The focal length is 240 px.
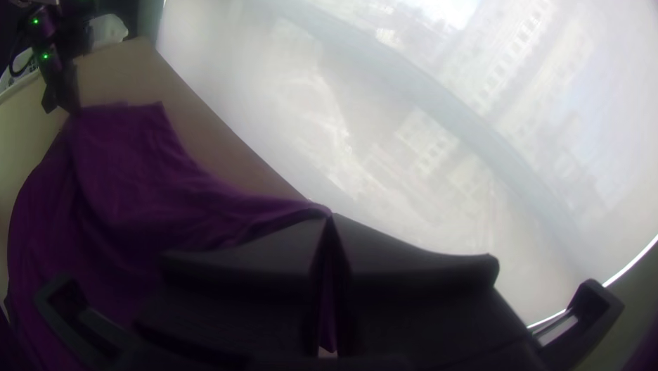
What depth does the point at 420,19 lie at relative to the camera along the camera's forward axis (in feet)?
1.212

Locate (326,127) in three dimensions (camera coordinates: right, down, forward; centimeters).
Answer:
(-0.6, -14.4, 58.5)

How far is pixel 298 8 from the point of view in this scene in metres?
0.462

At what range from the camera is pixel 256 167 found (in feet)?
1.223

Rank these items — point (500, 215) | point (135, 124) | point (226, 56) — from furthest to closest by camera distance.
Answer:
point (226, 56), point (500, 215), point (135, 124)

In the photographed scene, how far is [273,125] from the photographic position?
66.5 cm

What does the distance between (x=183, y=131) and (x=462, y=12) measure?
566mm

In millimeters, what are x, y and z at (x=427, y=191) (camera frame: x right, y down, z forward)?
(232, 19, 537)

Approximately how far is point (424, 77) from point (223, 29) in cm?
60.6

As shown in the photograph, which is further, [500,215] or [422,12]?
[500,215]

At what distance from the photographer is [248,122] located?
70.7 cm

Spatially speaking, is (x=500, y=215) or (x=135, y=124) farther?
(x=500, y=215)

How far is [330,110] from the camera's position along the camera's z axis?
0.557m

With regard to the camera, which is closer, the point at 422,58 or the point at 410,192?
the point at 422,58

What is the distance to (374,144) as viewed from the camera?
0.547 meters

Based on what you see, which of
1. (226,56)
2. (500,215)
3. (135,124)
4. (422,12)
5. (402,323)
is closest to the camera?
(402,323)

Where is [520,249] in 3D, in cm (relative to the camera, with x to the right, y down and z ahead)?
(49.9, 18.8, 47.3)

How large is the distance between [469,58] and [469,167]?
9.08 inches

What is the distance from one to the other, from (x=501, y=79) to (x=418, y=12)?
0.214 meters

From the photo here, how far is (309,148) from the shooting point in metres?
0.639

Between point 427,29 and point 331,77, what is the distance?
24.5 cm

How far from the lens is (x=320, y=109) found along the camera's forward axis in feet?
1.866

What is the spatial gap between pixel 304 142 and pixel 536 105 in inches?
22.82
